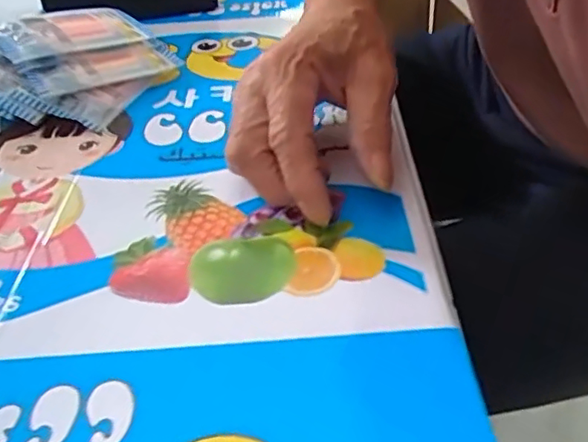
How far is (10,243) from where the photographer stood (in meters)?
0.306

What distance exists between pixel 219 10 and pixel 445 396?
0.442 metres

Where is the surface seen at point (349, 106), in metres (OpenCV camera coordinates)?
(0.030, -0.061, 0.311)

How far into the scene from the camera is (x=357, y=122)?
1.003 ft

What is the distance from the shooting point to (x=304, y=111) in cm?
28.9

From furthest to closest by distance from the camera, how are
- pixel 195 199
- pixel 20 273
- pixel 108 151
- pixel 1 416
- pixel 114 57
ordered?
pixel 114 57
pixel 108 151
pixel 195 199
pixel 20 273
pixel 1 416

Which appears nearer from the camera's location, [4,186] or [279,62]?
[279,62]

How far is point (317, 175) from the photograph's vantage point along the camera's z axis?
28.7 centimetres

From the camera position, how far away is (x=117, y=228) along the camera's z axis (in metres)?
0.310

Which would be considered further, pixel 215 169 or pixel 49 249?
pixel 215 169

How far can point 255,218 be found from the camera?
311mm

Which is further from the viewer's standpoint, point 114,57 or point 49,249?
point 114,57

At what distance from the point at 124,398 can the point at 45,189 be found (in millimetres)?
161

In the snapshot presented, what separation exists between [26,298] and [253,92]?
147 millimetres

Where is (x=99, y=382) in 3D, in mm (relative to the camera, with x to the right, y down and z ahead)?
(-75, 62, 236)

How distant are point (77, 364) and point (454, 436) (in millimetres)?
149

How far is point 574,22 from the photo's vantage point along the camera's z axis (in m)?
0.260

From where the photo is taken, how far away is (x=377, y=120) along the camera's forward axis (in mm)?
302

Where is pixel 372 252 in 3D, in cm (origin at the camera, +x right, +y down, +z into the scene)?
(3.8, 1.5, 28.2)

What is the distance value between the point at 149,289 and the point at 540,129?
0.258 metres

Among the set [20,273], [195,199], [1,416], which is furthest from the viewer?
[195,199]

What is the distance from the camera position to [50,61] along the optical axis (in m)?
0.405

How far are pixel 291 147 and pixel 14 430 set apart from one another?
16.2 cm
